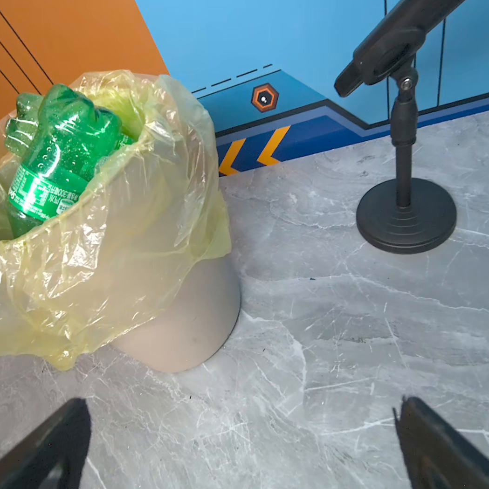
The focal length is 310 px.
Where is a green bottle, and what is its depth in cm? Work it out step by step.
Pixel: (77, 134)
Opposite edges: (9, 212), (95, 106)
Size in the image = √((95 - 9)² + (212 - 106)²) = 136 px
Actual size ≈ 10.6 cm
Distance = focal length × actual size / size in the image = 310 × 10.6 / 136 = 24.2 cm
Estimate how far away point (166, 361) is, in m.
0.353
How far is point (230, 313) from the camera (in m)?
0.378
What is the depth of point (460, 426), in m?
0.261
